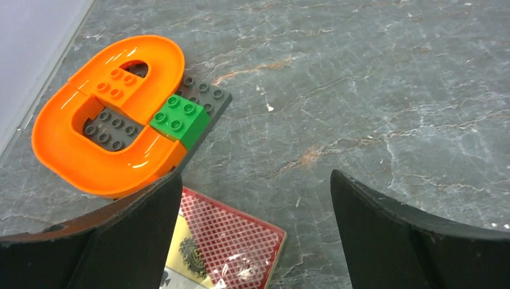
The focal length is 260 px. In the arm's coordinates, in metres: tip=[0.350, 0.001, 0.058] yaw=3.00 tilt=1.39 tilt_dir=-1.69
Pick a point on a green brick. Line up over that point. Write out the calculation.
Green brick: pixel (179, 121)
Spot straight below the gripper: (263, 202)
Error right in the image ≈ -0.059 m
Error up in the image ≈ 0.053 m
Image right, in the arm's axes = (cos(yaw), sin(yaw)) = (cos(3.00), sin(3.00)) = (-0.990, 0.141)
Image up, in the arm's axes = (-sin(yaw), cos(yaw)) = (-0.141, -0.990)
Move = error right × image right + error up × image up = -0.059 × (-0.990, 0.141) + 0.053 × (-0.141, -0.990) = (0.051, -0.061) m
Goal = tip + move = (0.350, 0.001) + (0.051, -0.061) = (0.401, -0.060) m
Length of the move = √(0.051² + (-0.061)²) = 0.080 m
Lined up to begin with (within 0.02 m)? 0.080 ≥ 0.02, so no
